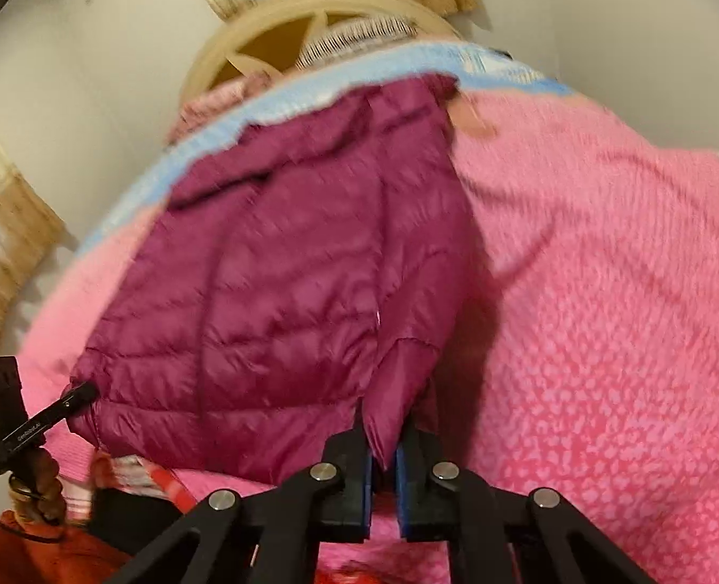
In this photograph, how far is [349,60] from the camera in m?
1.122

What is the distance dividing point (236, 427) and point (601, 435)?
170 millimetres

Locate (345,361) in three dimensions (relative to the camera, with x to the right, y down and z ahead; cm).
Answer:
(-0.6, 3.2, 14.8)

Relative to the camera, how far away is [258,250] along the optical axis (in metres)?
0.231

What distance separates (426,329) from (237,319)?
0.122m

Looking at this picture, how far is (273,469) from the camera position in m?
0.142

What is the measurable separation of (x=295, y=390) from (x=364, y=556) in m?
0.085

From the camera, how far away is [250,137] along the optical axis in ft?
1.360

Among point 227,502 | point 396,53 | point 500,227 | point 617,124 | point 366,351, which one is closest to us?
point 227,502

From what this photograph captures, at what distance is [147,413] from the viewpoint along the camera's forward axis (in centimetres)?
17.8

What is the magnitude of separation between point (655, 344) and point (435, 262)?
0.106 meters

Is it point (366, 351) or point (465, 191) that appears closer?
point (366, 351)

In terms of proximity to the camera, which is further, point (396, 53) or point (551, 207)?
point (396, 53)

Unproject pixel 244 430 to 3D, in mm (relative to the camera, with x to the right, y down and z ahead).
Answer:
(-62, 72, 156)

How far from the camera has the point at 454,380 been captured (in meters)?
0.127

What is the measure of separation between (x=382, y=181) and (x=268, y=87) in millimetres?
1613

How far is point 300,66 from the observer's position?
1.415m

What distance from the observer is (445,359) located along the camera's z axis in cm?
13.6

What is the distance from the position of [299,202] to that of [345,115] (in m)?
0.145

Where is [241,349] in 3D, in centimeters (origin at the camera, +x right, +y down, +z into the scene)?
(-6.7, 3.1, 17.6)

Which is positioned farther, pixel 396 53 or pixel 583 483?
pixel 396 53

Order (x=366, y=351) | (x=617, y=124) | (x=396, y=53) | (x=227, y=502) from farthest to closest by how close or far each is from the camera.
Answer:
(x=396, y=53) → (x=617, y=124) → (x=366, y=351) → (x=227, y=502)

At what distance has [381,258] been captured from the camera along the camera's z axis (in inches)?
7.13
